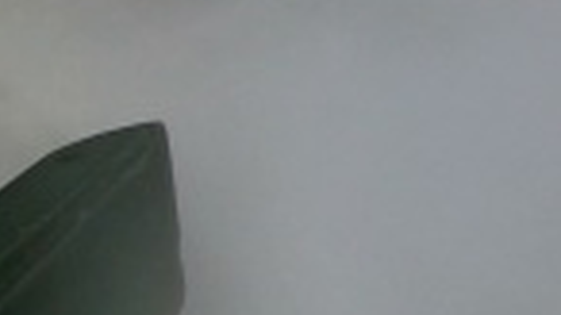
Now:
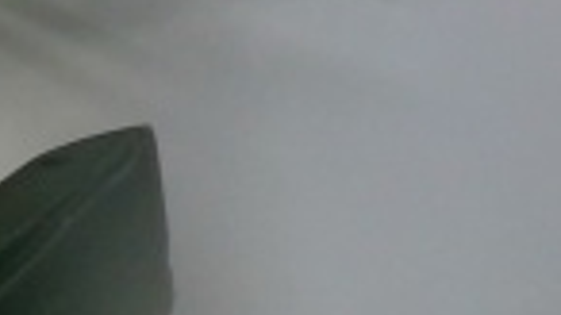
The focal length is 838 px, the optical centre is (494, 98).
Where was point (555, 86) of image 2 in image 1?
out of view
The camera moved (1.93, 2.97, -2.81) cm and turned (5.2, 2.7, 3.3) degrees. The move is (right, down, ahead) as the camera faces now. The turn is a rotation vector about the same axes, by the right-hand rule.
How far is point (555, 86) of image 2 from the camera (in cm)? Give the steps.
Match in image 1: out of view, so can't triangulate
Depth by eye ≈ 30.3 cm
